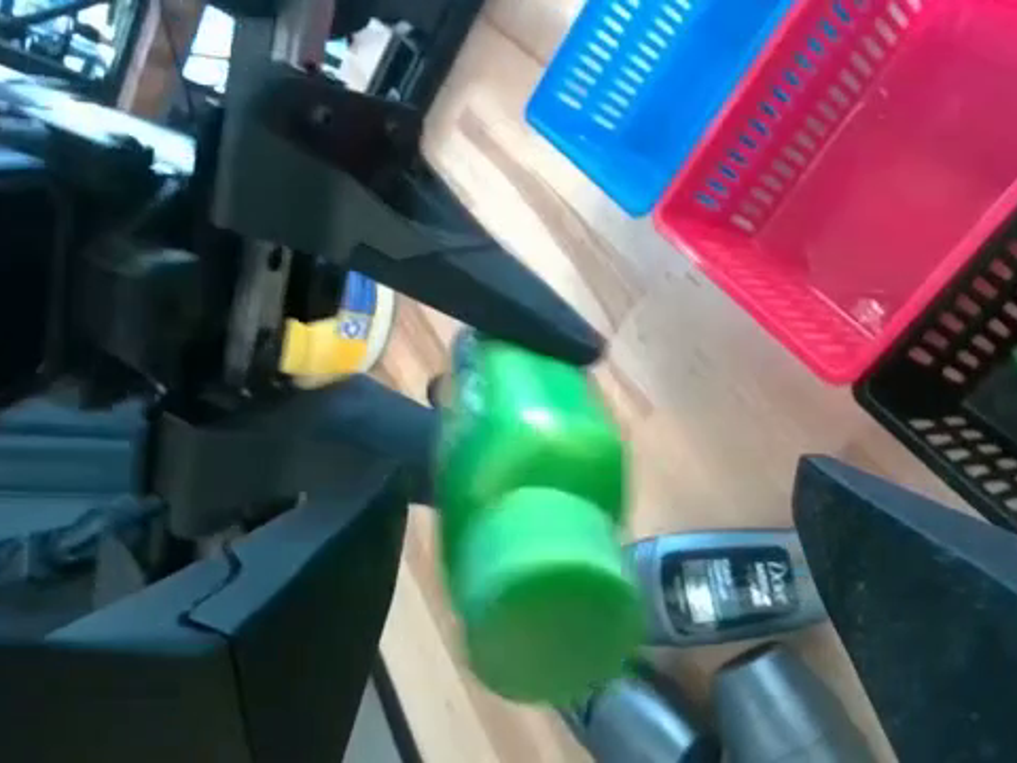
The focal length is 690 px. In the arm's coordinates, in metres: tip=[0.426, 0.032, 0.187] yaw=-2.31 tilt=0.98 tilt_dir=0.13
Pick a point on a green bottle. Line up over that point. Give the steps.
Green bottle: at (532, 446)
Going straight down, the gripper lands at: (615, 496)
Offset right in the picture ≈ 0.005 m, after correcting for the viewing angle (in raw pixels, the point is left of the landing spot)
Offset up in the picture ≈ 0.007 m
Picture right, in the arm's axes = (cos(yaw), sin(yaw)) = (cos(-2.31), sin(-2.31)) = (-0.674, -0.739)
Picture up, in the arm's axes = (-sin(yaw), cos(yaw)) = (0.739, -0.674)
Move = offset right × picture right + offset up × picture up = 0.005 × (-0.674, -0.739) + 0.007 × (0.739, -0.674) = (0.002, -0.008) m
Target = tip + move = (0.426, 0.032) + (0.002, -0.008) = (0.428, 0.024) m
Distance to move = √(0.002² + (-0.008)²) = 0.008 m
Lined up before the move (within 0.02 m)? 0.008 < 0.02, so yes
